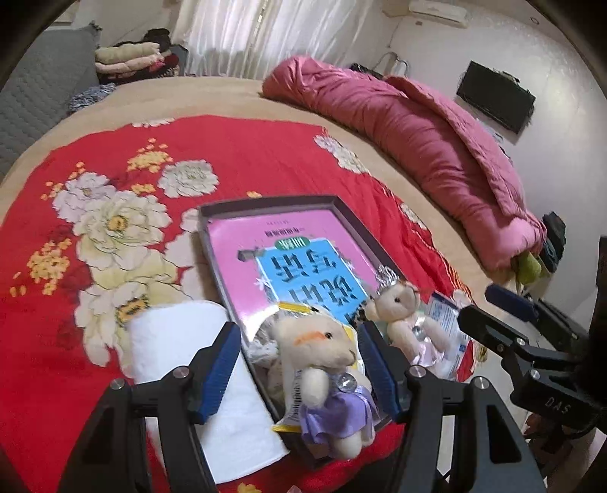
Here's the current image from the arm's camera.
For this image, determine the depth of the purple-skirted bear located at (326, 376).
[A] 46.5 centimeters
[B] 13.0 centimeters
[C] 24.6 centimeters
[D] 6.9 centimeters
B
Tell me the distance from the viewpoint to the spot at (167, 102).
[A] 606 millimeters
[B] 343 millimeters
A
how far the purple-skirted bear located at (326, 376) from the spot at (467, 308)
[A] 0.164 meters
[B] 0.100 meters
B
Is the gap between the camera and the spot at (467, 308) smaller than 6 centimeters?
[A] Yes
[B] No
B
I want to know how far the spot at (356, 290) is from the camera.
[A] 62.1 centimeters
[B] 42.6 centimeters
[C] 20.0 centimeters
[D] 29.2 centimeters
D
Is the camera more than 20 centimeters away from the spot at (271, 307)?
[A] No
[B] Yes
B
